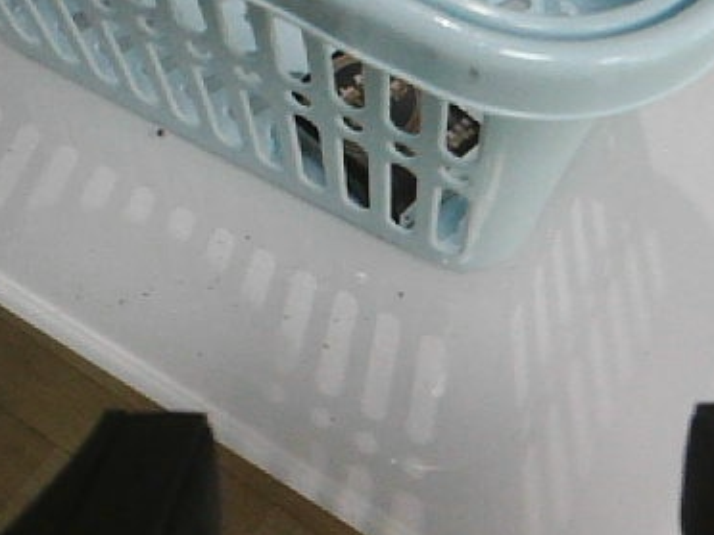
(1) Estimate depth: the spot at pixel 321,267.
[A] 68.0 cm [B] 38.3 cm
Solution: [B]
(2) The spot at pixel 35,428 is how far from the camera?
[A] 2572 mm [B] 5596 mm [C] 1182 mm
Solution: [C]
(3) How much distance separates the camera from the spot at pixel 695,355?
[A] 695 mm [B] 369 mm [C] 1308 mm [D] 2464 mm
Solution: [B]
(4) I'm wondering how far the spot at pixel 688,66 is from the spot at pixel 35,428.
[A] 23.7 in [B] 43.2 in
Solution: [B]
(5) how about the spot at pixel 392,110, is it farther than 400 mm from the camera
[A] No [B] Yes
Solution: [A]
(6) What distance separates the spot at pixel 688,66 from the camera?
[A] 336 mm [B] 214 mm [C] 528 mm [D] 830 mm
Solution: [B]
